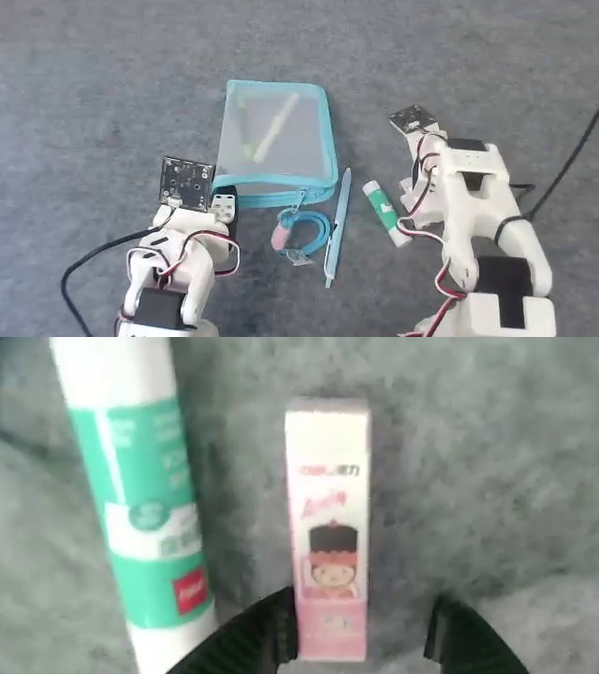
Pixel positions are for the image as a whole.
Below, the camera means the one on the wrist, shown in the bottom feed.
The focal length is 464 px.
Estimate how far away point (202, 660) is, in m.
0.099
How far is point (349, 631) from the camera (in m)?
0.117
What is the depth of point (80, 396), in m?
0.087
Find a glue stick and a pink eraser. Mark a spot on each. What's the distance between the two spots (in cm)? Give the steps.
Glue stick: pixel (135, 499), depth ~ 9.6 cm
Pink eraser: pixel (328, 542), depth ~ 10.0 cm
Offset in the image plane ~ 4.0 cm
Depth offset = 10.0 - 9.6 = 0.4 cm
Straight-line distance = sqrt(offset in the image plane**2 + depth offset**2) = sqrt(4.0**2 + 0.4**2) = 4.0 cm
